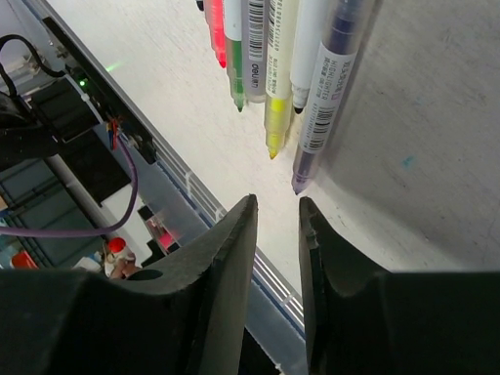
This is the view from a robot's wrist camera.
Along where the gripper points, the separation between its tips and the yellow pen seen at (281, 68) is 1.6 cm.
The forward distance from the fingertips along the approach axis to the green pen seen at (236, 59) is 3.4 cm.
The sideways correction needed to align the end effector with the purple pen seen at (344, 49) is 1.9 cm to the right.
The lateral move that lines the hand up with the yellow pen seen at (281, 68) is 0.3 cm to the right.
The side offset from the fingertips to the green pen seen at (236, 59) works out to 1.4 cm to the left.
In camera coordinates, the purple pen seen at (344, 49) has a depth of 9.4 cm.
